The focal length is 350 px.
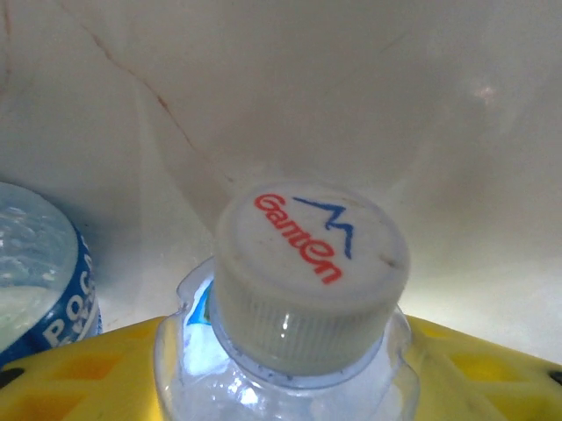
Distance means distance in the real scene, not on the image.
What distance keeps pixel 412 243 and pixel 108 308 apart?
110 millimetres

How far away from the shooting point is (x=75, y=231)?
0.092 meters

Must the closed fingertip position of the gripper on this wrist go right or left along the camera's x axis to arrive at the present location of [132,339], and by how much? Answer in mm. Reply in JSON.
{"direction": "left", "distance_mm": 34}

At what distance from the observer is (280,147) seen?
0.256ft

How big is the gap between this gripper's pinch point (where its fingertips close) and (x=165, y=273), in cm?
4.4

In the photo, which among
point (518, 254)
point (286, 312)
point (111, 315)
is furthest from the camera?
point (111, 315)

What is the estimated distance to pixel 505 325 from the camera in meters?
0.102

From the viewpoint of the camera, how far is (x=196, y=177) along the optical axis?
0.086 meters

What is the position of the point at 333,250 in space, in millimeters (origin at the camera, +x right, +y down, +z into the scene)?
(11, 8, 68)

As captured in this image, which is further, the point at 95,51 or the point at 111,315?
the point at 111,315

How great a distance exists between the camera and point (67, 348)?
0.071 meters

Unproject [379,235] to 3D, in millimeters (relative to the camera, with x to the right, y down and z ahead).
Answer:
(21, 5, 73)

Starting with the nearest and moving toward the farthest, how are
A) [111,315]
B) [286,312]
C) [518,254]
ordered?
1. [286,312]
2. [518,254]
3. [111,315]

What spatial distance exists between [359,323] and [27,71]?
0.088 metres

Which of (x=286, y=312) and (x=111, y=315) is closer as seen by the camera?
(x=286, y=312)

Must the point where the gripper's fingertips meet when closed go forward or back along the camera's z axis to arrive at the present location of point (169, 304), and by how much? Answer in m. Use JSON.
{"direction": "forward", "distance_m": 0.027}

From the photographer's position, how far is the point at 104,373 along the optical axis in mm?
68

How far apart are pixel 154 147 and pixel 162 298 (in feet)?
0.195

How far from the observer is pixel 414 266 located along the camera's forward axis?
93mm

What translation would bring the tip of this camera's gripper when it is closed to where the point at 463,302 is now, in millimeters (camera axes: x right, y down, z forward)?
(51, -7, 4)

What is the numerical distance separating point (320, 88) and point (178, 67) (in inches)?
1.15

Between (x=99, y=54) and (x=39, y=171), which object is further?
(x=39, y=171)

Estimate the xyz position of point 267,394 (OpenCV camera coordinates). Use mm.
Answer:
(-2, 38, 71)

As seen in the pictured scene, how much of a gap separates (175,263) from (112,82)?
55 millimetres

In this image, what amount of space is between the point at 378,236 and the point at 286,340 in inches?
1.13

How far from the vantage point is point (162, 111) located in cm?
7.7

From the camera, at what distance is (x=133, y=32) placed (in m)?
0.068
